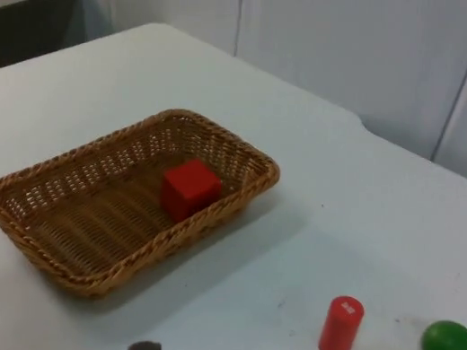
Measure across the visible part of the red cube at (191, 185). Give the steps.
Actual size ≈ 7.1 cm
Edges: (161, 203), (213, 173)
Size in pixels = sqrt((213 - 161)^2 + (203 - 173)^2) = 60 px
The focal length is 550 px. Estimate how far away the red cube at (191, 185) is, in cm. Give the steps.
Distance from the camera = focal length * actual size / size in pixels = 550 * 7.1 / 60 = 65.1 cm
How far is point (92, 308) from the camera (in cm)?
55.1
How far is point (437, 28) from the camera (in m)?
0.705
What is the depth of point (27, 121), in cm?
81.5
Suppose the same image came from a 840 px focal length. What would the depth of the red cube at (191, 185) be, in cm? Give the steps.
Distance from the camera = focal length * actual size / size in pixels = 840 * 7.1 / 60 = 99.4 cm
